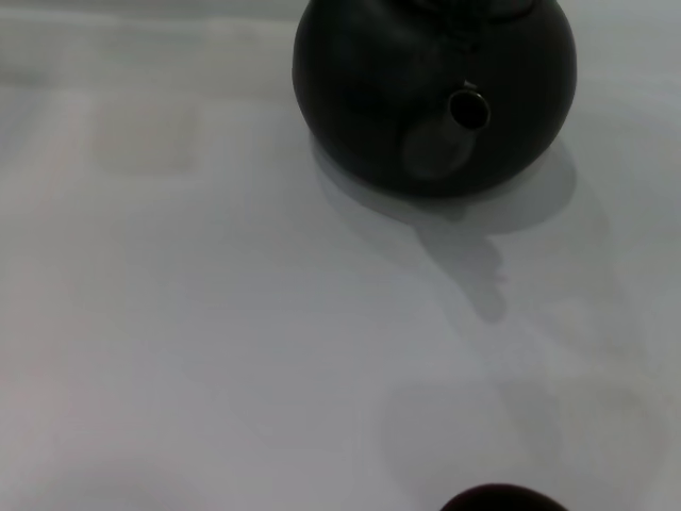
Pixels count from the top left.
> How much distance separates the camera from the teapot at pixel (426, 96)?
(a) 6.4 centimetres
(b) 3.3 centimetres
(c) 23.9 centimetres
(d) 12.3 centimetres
(c)
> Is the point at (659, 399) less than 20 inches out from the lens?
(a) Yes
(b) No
(a)
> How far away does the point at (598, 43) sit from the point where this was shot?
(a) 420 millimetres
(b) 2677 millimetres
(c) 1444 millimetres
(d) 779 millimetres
(a)
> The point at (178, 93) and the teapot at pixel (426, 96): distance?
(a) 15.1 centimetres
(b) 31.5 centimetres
(a)
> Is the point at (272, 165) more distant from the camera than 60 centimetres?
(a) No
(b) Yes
(a)
